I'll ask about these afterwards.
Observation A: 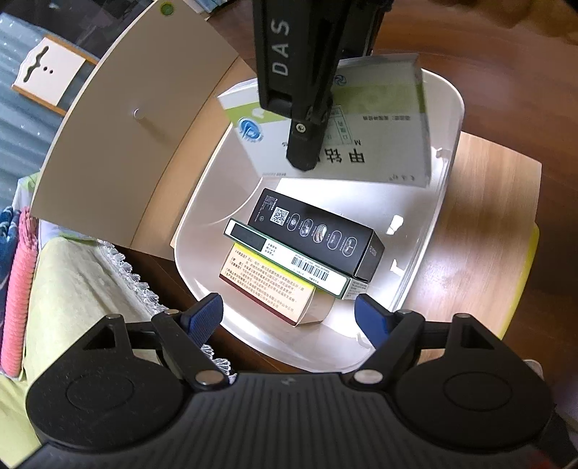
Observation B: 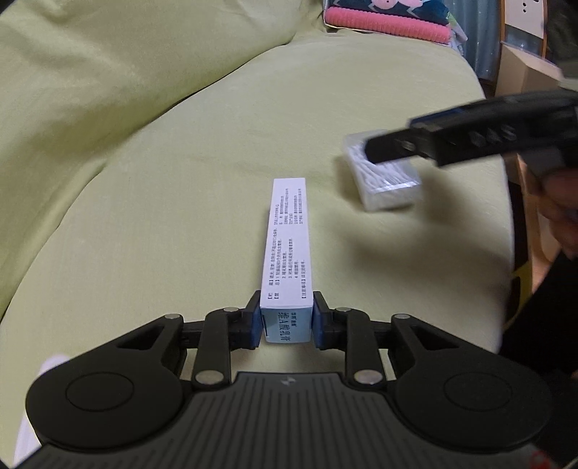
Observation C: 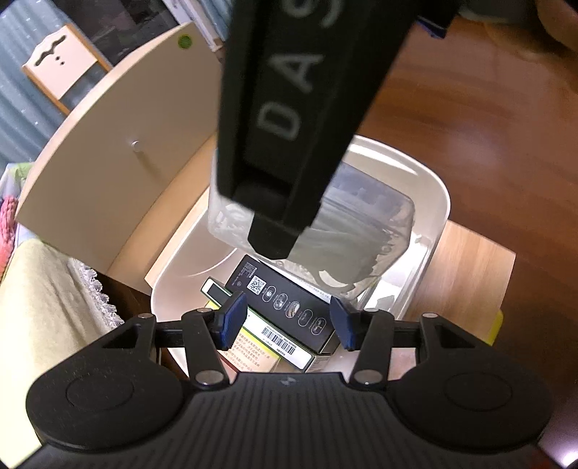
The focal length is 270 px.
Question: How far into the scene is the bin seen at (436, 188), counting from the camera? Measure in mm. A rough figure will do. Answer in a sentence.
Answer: In this image, the depth of the bin seen at (436, 188) is roughly 229mm.

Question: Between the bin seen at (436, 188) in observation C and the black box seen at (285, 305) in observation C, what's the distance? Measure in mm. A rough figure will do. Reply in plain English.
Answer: Straight-line distance, the bin seen at (436, 188) in observation C to the black box seen at (285, 305) in observation C: 182mm.

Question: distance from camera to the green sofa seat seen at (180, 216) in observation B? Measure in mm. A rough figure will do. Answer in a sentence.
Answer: The camera sees the green sofa seat seen at (180, 216) in observation B at a depth of 265mm.

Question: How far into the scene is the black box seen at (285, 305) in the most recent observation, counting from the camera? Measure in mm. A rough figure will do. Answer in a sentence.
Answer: The distance from the camera to the black box seen at (285, 305) in the most recent observation is 252mm.

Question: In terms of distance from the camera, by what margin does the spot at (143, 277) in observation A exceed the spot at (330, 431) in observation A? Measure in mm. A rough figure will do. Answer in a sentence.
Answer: The depth of the spot at (143, 277) in observation A exceeds that of the spot at (330, 431) in observation A by 695mm.

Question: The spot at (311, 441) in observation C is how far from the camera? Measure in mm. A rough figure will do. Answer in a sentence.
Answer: The estimated depth of the spot at (311, 441) in observation C from the camera is 40mm.

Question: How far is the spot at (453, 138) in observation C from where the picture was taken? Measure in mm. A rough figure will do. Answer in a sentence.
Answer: The spot at (453, 138) in observation C lies at roughly 662mm from the camera.

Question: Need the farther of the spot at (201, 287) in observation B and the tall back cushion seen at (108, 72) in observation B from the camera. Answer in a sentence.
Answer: Of the spot at (201, 287) in observation B and the tall back cushion seen at (108, 72) in observation B, the one farther from the camera is the tall back cushion seen at (108, 72) in observation B.

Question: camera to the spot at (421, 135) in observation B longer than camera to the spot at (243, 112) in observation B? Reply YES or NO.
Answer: NO.

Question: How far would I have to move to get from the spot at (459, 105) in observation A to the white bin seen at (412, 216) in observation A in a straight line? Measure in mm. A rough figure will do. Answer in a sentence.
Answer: The 3D distance between the spot at (459, 105) in observation A and the white bin seen at (412, 216) in observation A comes to 133mm.

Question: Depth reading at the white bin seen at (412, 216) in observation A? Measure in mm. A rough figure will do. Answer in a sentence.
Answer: The camera depth at the white bin seen at (412, 216) in observation A is 275mm.

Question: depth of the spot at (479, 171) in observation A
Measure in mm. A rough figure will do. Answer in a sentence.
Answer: The spot at (479, 171) in observation A sits 254mm from the camera.

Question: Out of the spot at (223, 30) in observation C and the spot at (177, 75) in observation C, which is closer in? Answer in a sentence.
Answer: Looking at the spot at (223, 30) in observation C and the spot at (177, 75) in observation C, what sits nearer the lens is the spot at (177, 75) in observation C.

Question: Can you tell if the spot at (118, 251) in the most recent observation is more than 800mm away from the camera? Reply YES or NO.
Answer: NO.

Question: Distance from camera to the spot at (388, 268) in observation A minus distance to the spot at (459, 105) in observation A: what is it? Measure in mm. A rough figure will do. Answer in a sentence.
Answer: The camera's distance to the spot at (388, 268) in observation A is greater than its distance to the spot at (459, 105) in observation A by 96mm.

